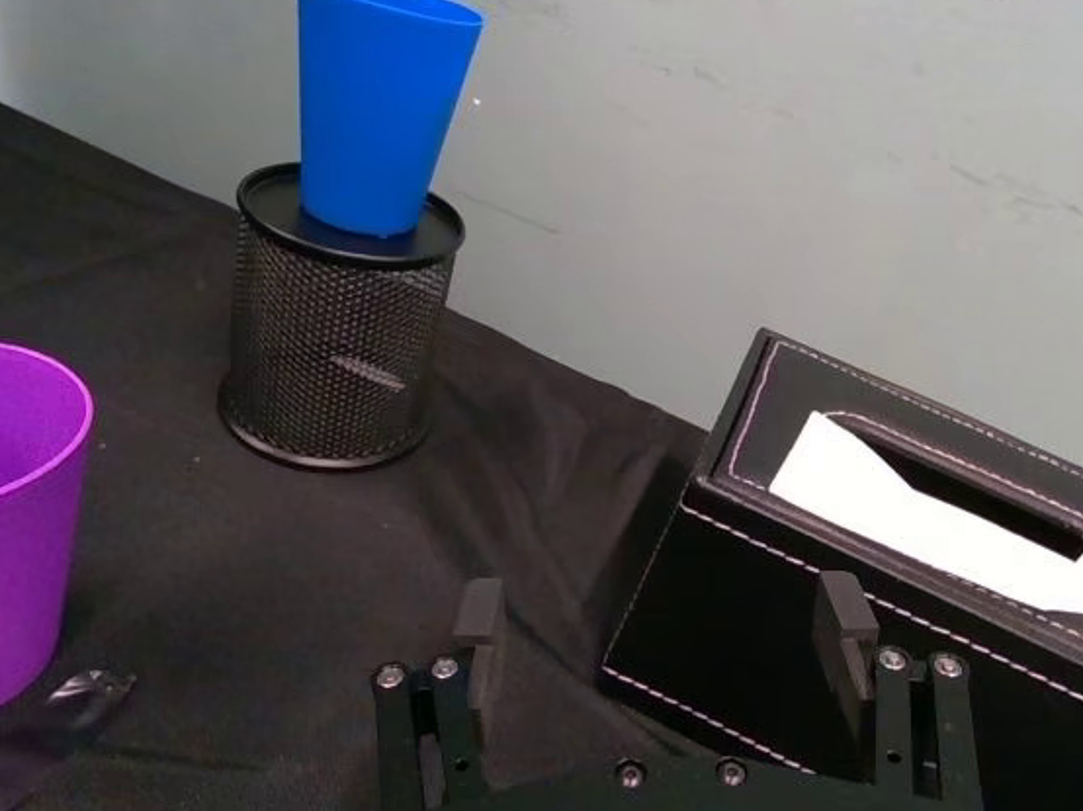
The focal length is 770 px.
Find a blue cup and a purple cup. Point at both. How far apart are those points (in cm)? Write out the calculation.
Blue cup: at (386, 45), depth ≈ 24.2 cm
Purple cup: at (34, 405), depth ≈ 20.0 cm
Difference across the image ≈ 13.7 cm
Depth difference = 24.2 − 20.0 = 4.2 cm
Distance = √(difference across the image² + depth difference²) = √(13.7² + 4.2²) = 14.3 cm
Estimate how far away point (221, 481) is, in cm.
28.8
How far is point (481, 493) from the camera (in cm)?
32.6
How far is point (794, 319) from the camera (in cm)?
69.3
